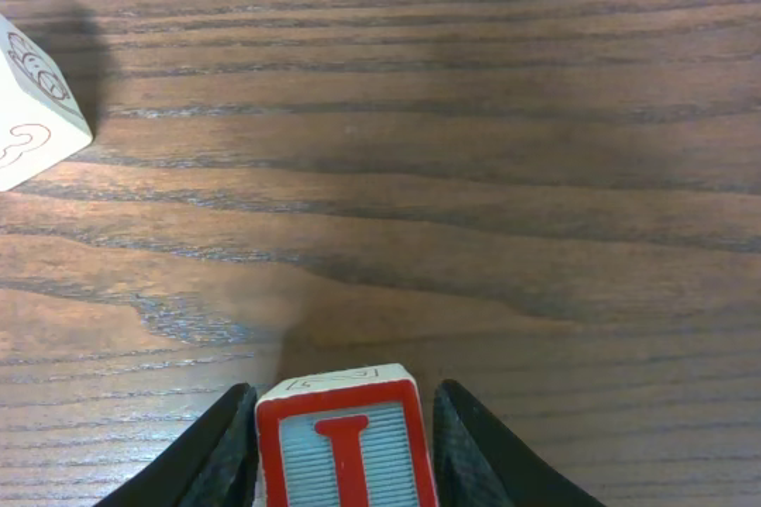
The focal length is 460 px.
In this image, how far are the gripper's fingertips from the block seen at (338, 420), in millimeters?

approx. 15 millimeters

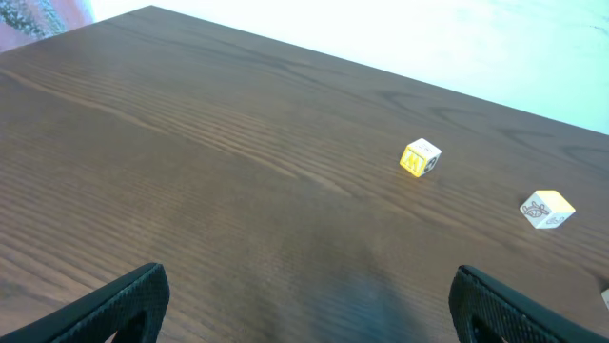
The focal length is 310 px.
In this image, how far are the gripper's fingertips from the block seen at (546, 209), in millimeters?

approx. 337 millimeters

